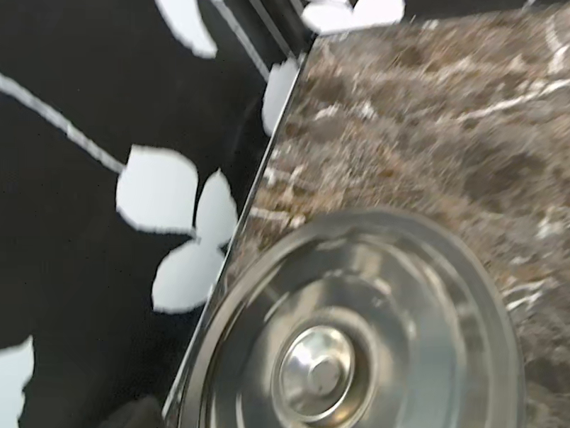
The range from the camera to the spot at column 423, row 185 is 40 cm.
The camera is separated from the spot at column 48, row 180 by 39 cm.
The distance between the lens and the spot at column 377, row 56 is 51 cm.
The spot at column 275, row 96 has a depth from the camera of 60 cm.
